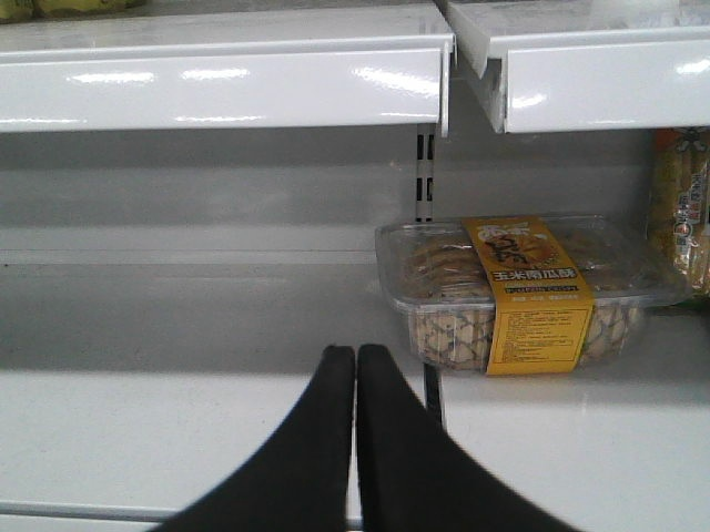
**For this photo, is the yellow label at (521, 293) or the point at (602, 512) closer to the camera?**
the point at (602, 512)

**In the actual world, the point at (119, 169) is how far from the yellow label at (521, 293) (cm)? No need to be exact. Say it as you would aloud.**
forty-seven centimetres

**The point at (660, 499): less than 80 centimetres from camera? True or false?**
true

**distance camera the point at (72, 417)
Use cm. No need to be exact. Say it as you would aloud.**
forty-five centimetres

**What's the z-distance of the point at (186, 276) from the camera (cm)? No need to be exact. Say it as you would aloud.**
sixty-five centimetres

